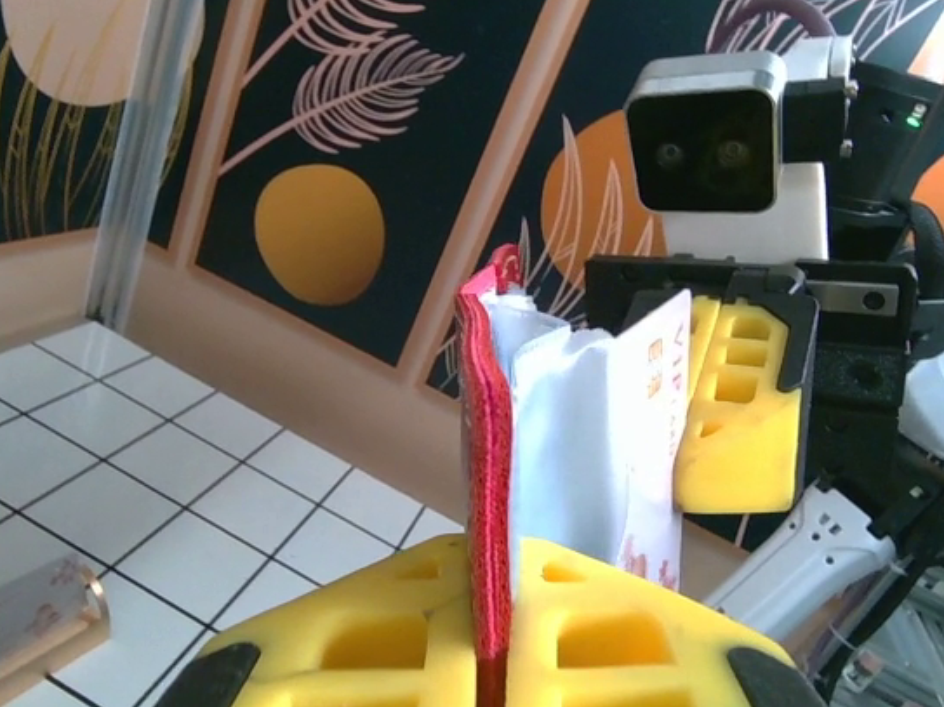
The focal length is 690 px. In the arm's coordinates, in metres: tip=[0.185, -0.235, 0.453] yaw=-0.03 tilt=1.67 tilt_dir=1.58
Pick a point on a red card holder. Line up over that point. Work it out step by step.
Red card holder: at (484, 388)
Where the gripper would land: below the picture
Gap right in the picture ≈ -0.012 m
Gap up in the picture ≈ -0.009 m (measured in the arm's xy plane; from this camera angle, the point appears above the landing spot)
Picture right, in the arm's axes = (cos(yaw), sin(yaw)) = (cos(-0.03), sin(-0.03)) = (1.000, -0.030)
Picture up, in the arm's axes = (-sin(yaw), cos(yaw)) = (0.030, 1.000)
Move = gap right * picture right + gap up * picture up = -0.012 * (1.000, -0.030) + (-0.009) * (0.030, 1.000) = (-0.012, -0.009) m
Goal = tip + move = (0.185, -0.235) + (-0.012, -0.009) = (0.173, -0.244) m
Length of the move = sqrt((-0.012)^2 + (-0.009)^2) = 0.015 m
Lined up to begin with (within 0.02 m)? 0.015 < 0.02, so yes
